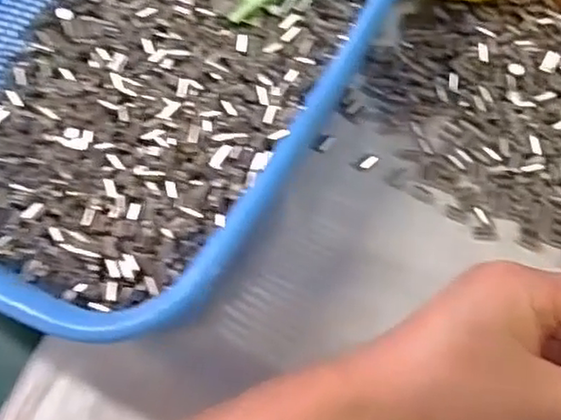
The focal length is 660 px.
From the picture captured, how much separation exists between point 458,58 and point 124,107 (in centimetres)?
19.0

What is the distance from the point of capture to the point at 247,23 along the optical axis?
1.224 ft

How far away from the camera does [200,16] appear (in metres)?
0.378

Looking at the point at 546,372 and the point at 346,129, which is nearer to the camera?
the point at 546,372

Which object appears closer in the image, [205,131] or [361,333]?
[361,333]

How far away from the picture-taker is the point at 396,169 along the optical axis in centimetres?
36.1

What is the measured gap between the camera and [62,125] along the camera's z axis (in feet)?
1.193

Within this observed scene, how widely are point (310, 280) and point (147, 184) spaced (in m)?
0.097

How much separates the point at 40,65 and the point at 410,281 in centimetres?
23.8

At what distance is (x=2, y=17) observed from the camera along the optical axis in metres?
0.380

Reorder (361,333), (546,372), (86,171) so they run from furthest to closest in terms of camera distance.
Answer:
(86,171) → (361,333) → (546,372)

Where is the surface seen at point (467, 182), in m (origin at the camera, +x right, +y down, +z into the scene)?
(0.102, -0.015, 0.351)

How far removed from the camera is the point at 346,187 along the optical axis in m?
0.360

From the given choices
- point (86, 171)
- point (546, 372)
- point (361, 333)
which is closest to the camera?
point (546, 372)

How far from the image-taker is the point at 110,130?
0.361 meters

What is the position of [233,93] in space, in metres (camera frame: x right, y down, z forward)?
(-0.025, -0.063, 0.356)

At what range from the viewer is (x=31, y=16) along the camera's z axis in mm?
393

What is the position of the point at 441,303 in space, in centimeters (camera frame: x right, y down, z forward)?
(6.4, 3.7, 26.2)

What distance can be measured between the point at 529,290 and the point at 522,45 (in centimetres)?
17.0

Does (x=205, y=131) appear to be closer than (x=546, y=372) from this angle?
No

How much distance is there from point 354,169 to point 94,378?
0.545 feet

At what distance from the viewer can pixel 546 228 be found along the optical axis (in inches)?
13.15

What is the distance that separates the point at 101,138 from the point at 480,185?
0.668 ft
